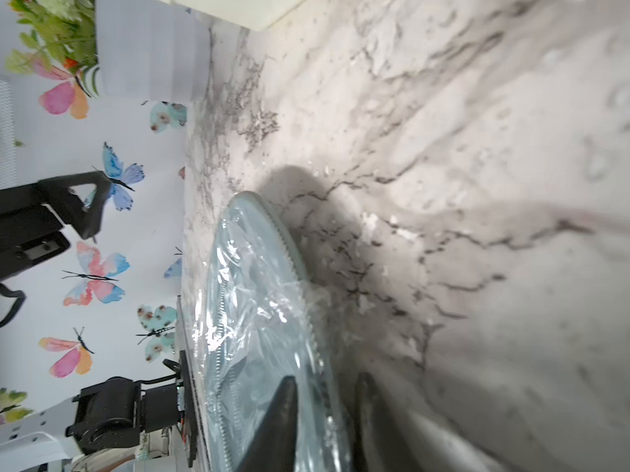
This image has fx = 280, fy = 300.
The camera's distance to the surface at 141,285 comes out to 71.7 centimeters.
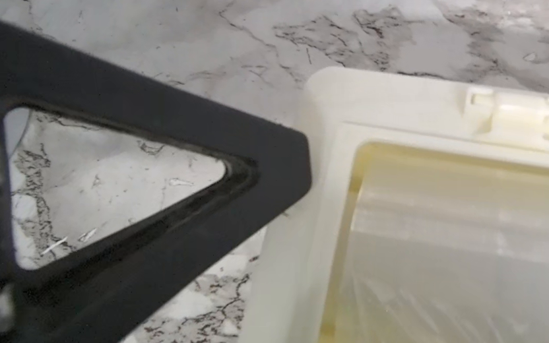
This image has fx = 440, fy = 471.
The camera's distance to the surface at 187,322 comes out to 20.2 centimeters.
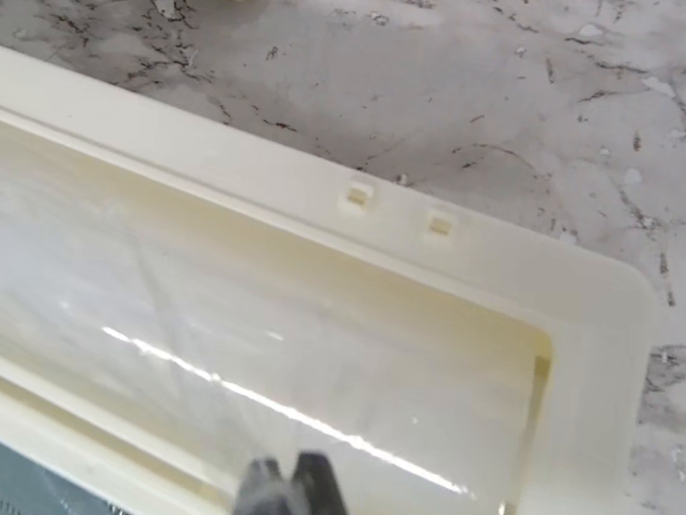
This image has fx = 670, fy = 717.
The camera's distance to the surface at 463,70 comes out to 25.5 centimeters.
